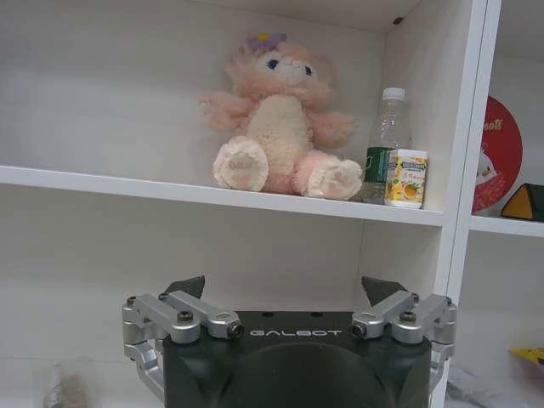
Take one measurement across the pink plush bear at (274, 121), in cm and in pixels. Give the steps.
True size ≈ 19.0 cm
Edges: (217, 130), (333, 113)
Apparent size = sqrt((333 - 217)^2 + (130 - 113)^2) = 117 px
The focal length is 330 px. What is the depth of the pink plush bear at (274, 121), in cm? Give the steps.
Distance = focal length * true size / apparent size = 330 * 19.0 / 117 = 53.6 cm
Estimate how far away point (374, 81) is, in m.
0.638
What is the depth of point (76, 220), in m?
0.594
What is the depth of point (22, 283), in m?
0.589
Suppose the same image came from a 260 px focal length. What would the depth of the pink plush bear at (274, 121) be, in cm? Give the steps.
Distance = focal length * true size / apparent size = 260 * 19.0 / 117 = 42.2 cm
